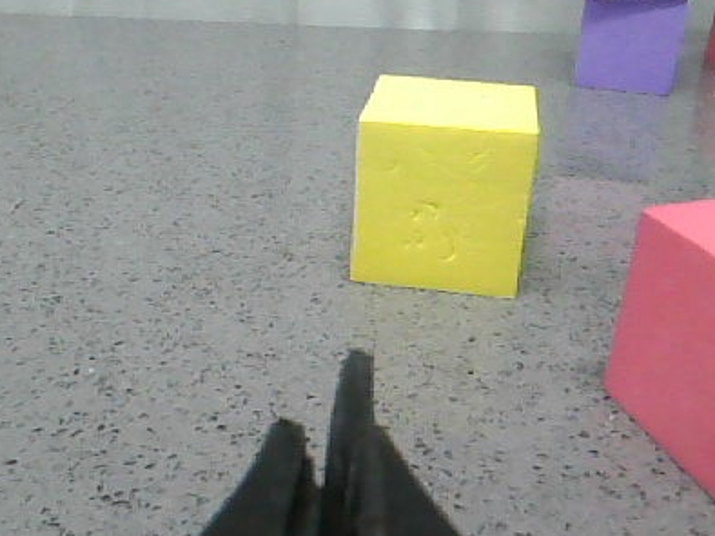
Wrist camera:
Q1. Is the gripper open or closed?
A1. The gripper looks closed, with its dark fingers close together.

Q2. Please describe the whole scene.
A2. Colourful blocks sit on a grey speckled surface. A yellow cube with small dents is near the middle, a pinkish-red block is partly cut off on the right, and a purple block is farther back. A pale strip runs along the top edge of the view.

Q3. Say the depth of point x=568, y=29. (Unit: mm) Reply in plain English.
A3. It's about 735 millimetres away.

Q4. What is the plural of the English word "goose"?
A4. Geese

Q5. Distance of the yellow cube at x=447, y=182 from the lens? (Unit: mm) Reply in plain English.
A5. It's 303 millimetres away.

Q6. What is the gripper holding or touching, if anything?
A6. It does not appear to be holding or touching anything.

